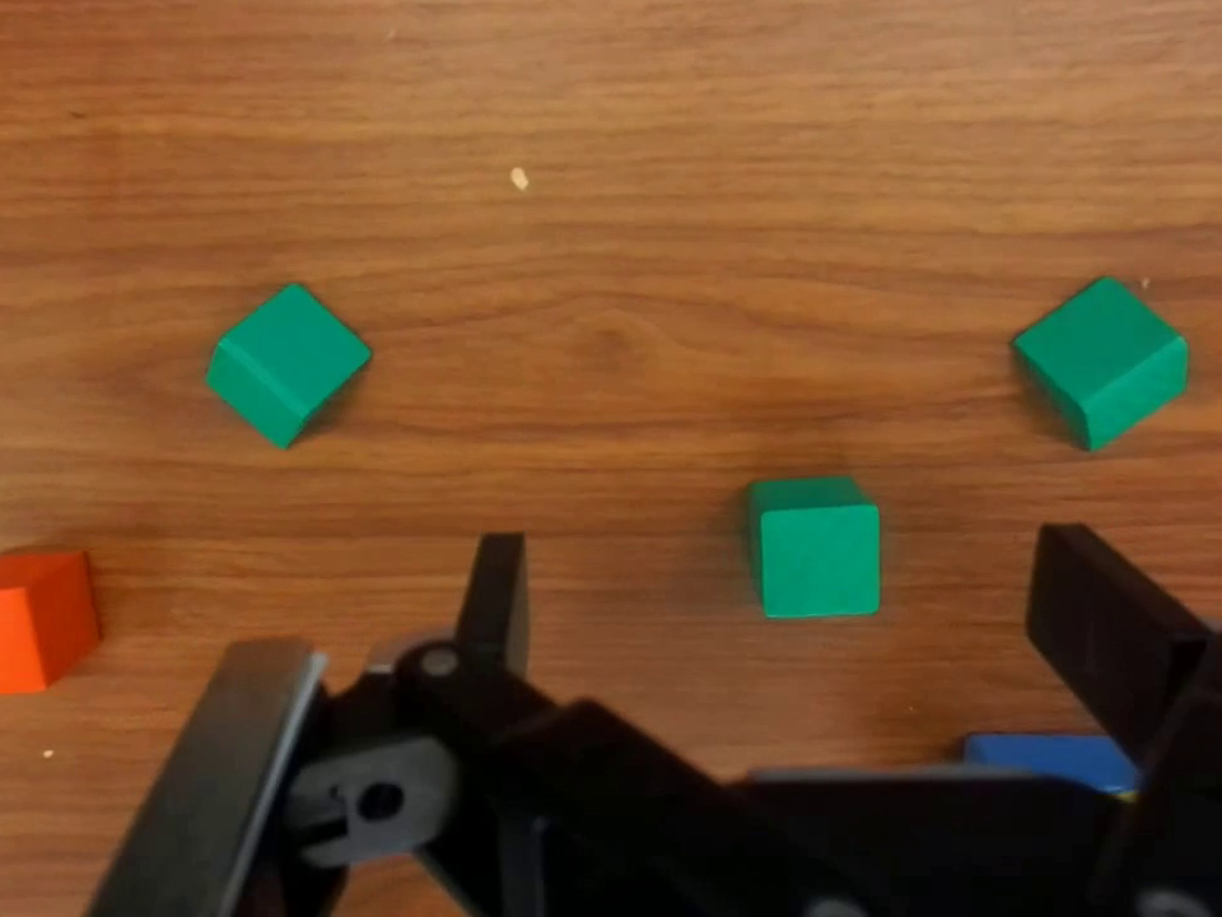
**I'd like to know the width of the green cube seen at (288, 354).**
3.6 cm

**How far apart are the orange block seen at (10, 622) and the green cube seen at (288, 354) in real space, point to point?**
I'd say 10.5 cm.

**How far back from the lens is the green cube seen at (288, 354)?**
Roughly 25.0 cm from the viewpoint.

